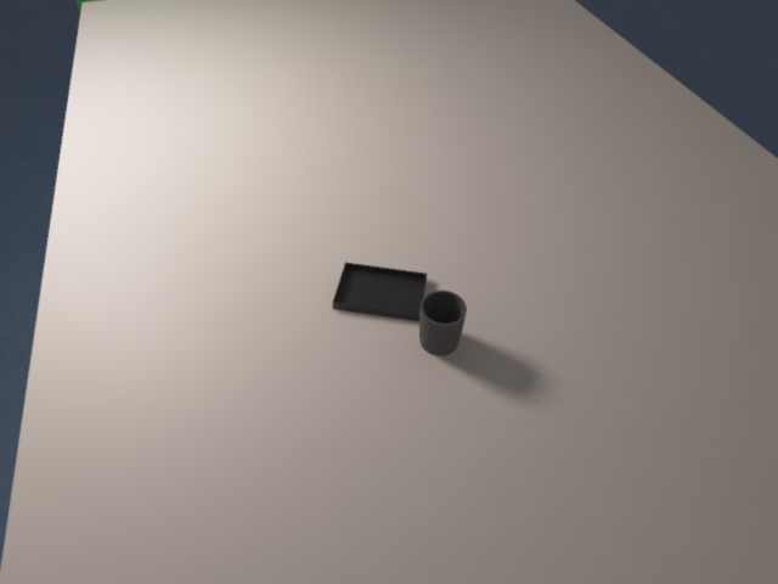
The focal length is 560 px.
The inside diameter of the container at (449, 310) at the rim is 43 mm.
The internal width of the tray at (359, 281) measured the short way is 62 mm.
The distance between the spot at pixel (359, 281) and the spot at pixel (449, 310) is 123 mm.
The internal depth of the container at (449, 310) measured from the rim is 52 mm.
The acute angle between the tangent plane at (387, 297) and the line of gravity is 90 deg.
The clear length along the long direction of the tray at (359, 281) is 96 mm.
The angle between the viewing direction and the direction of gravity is 42 deg.
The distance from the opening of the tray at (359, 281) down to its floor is 9 mm.
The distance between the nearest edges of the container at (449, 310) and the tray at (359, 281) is 11 mm.
